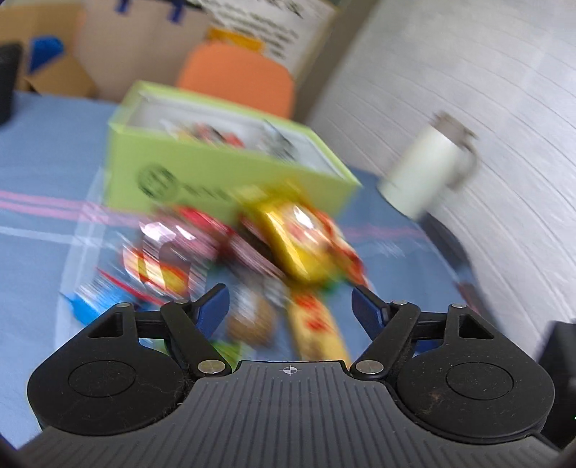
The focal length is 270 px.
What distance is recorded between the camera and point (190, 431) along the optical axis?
3.9 centimetres

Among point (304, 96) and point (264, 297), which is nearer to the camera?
point (264, 297)

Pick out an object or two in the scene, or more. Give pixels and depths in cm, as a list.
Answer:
- lime-green box (216, 173): 24.9 cm
- white flask (425, 173): 55.3 cm
- orange chair (238, 79): 67.7 cm

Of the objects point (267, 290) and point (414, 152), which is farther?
point (414, 152)

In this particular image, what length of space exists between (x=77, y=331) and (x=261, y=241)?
0.179 m

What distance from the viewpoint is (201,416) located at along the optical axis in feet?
0.144

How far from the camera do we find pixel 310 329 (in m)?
0.216

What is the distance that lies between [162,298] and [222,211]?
13.8 centimetres

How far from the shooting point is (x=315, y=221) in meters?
0.250

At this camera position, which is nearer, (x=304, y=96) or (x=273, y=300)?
(x=273, y=300)

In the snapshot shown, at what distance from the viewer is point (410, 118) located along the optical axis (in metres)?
0.733

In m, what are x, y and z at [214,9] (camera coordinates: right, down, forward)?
(-0.302, -0.825, 0.732)

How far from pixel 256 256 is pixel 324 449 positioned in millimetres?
201

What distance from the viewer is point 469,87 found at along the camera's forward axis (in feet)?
1.817

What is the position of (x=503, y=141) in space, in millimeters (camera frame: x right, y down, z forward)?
(509, -211, 484)

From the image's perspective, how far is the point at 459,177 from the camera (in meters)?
0.571

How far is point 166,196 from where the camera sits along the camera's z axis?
24.6cm

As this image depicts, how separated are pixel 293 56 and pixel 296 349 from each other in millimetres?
1131
